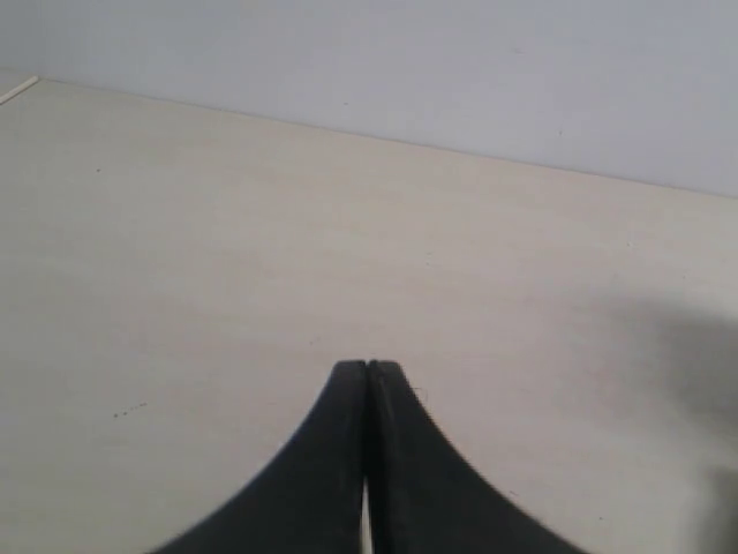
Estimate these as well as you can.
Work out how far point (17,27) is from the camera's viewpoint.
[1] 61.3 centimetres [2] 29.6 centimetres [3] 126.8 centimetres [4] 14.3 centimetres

1

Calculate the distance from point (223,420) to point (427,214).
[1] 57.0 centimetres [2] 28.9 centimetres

2

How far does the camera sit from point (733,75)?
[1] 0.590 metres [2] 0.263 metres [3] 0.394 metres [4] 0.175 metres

1

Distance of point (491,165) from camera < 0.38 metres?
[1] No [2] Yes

1

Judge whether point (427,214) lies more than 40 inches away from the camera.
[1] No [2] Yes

1

